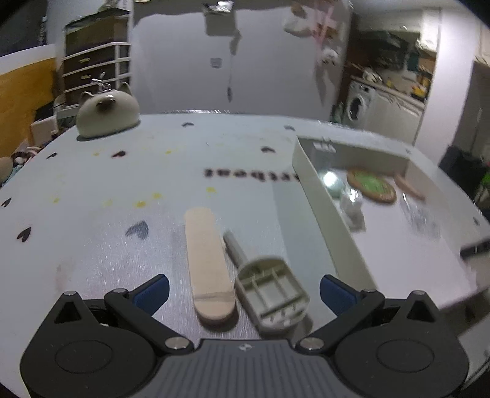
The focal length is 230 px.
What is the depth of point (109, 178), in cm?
31.6
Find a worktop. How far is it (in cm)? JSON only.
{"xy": [92, 190], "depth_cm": 29.0}
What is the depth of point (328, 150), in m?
0.342
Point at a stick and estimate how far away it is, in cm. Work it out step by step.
Location: (207, 260)
Opposite edges: (188, 270), (226, 263)
Size in the image = sqrt((226 - 188)**2 + (270 - 263)**2) = 39 px
True size ~ 3.4 cm
Depth = focal length * true size / size in the image = 230 * 3.4 / 39 = 20.1 cm
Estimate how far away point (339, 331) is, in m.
0.065
